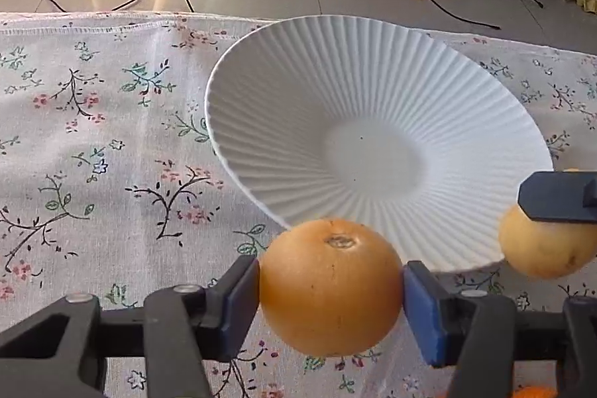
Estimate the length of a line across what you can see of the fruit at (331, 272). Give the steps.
Physical size ≈ 4.4 cm
Opposite edges: (331, 219), (331, 355)
Apparent size = 355 - 219 = 136 px
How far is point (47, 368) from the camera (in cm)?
6.3
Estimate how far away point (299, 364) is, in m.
0.223
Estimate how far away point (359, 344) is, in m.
0.147
